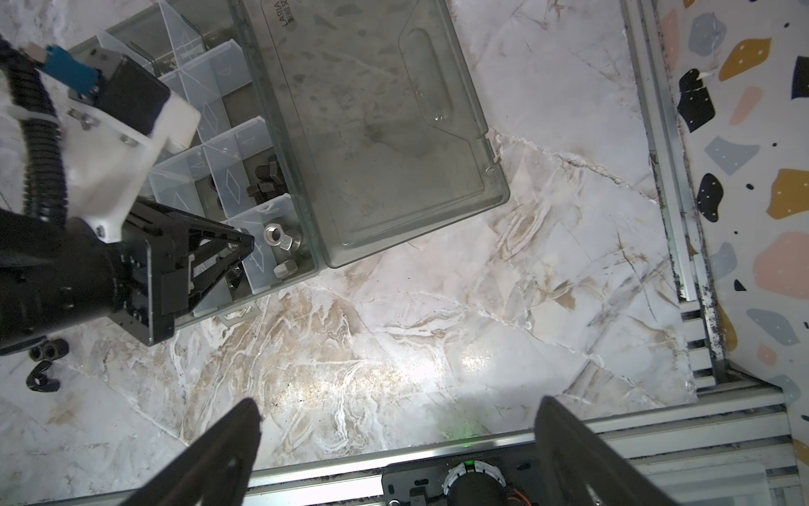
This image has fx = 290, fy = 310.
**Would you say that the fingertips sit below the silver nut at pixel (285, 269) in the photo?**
Yes.

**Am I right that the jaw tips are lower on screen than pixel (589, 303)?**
Yes.

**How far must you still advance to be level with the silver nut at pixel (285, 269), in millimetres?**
Approximately 201 mm.

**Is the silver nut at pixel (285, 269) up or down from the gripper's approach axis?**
Down.

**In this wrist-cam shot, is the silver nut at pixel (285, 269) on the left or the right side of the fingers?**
Left.

